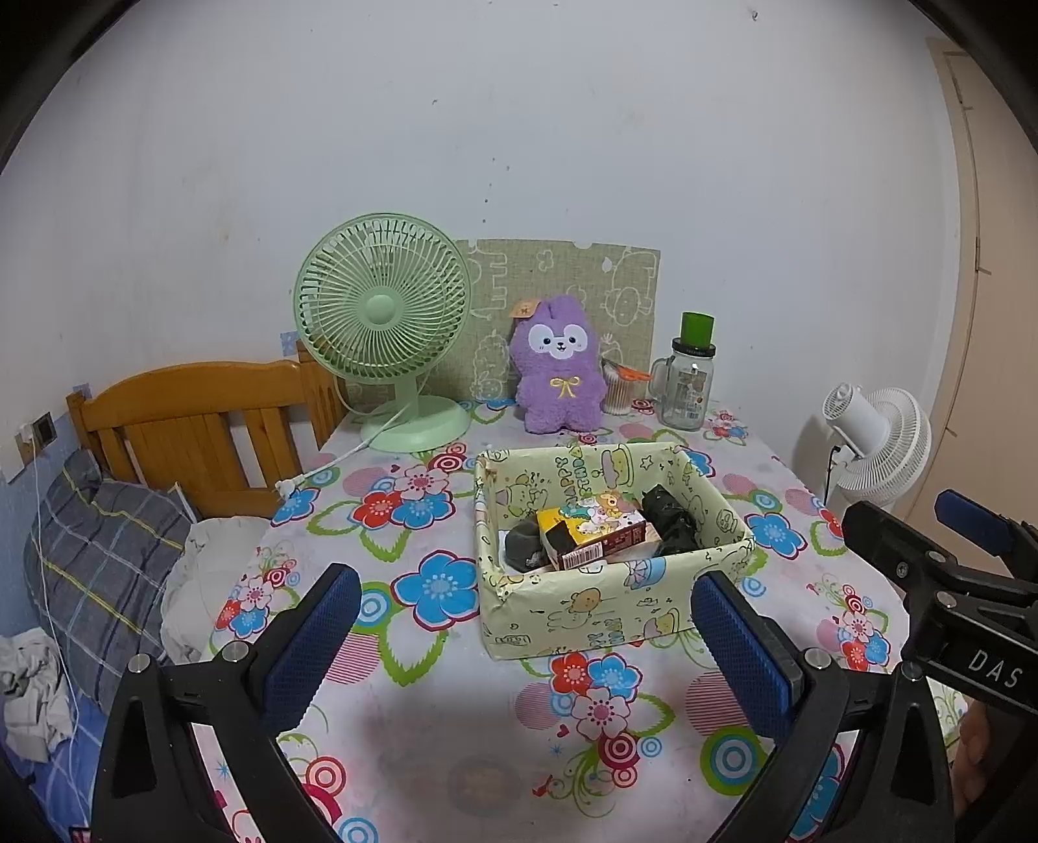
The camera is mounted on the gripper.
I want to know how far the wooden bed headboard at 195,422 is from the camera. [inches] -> 25.2in
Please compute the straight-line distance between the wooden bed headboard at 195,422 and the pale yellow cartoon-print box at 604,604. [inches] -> 34.2in
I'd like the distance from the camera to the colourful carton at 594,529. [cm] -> 28.7cm
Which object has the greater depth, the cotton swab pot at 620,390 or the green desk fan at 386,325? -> The cotton swab pot
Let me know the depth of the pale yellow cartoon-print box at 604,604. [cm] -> 23.8cm
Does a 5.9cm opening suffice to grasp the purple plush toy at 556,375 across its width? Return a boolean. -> False
